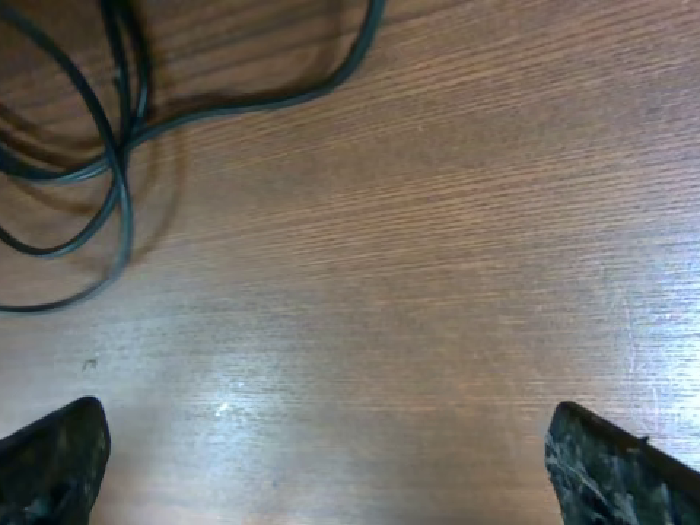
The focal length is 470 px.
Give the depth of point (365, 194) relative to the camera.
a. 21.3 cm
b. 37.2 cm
a
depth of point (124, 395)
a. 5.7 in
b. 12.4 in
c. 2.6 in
b
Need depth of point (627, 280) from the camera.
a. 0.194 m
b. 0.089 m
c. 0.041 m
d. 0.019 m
a
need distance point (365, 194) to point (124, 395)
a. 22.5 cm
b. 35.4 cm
a
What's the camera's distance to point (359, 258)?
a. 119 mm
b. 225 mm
b
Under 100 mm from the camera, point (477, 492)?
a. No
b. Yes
a
